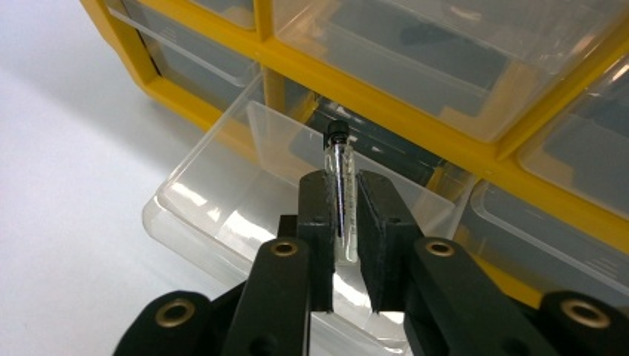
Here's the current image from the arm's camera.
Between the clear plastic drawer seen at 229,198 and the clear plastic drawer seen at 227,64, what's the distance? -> 0.104 m.
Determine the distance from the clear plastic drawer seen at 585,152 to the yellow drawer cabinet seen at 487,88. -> 0.040 m.
